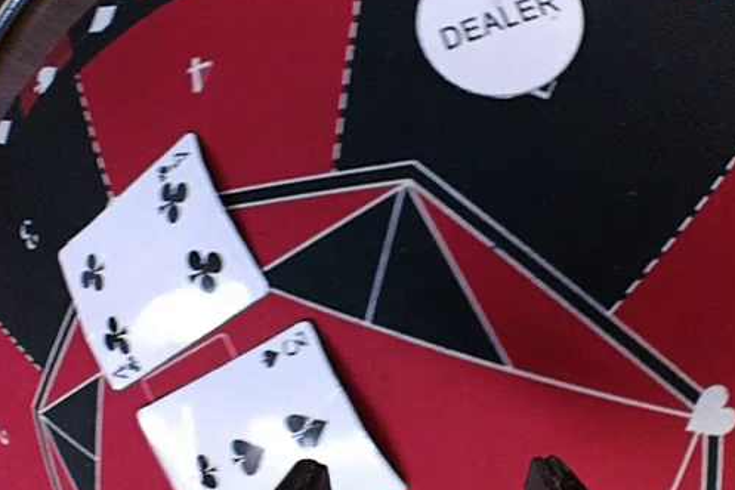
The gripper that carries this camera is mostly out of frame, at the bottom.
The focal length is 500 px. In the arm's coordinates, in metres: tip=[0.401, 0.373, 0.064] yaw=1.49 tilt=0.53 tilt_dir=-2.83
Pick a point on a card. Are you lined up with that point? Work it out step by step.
Card: at (227, 435)
Where the gripper would land: (461, 417)
Gap right in the picture: about -0.077 m
Gap up in the picture: about -0.013 m
Picture right, in the arm's axes = (cos(yaw), sin(yaw)) = (cos(1.49), sin(1.49)) = (0.081, 0.997)
Picture up, in the arm's axes = (-sin(yaw), cos(yaw)) = (-0.997, 0.081)
Move = gap right * picture right + gap up * picture up = -0.077 * (0.081, 0.997) + (-0.013) * (-0.997, 0.081) = (0.007, -0.078) m
Goal = tip + move = (0.401, 0.373) + (0.007, -0.078) = (0.408, 0.295) m
Distance to move = sqrt(0.007^2 + (-0.078)^2) = 0.078 m
Lined up (within 0.02 m)? 0.078 >= 0.02, so no
